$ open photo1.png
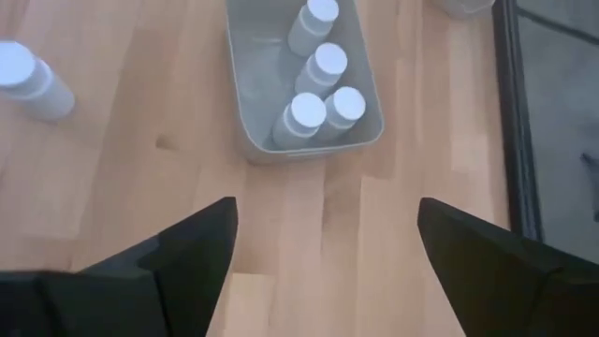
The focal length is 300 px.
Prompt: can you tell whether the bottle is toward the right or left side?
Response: Left.

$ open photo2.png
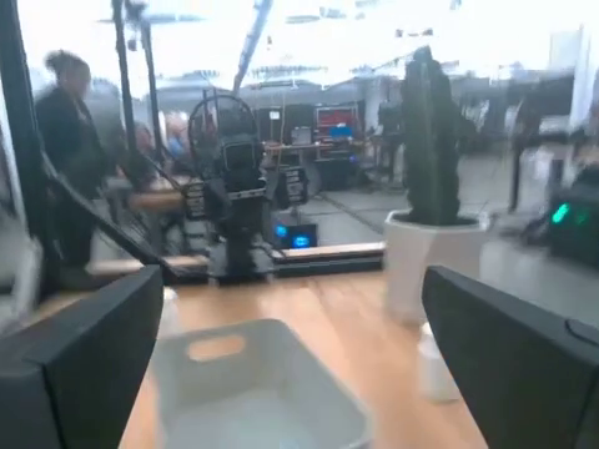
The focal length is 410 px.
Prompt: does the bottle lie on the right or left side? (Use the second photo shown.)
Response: Right.

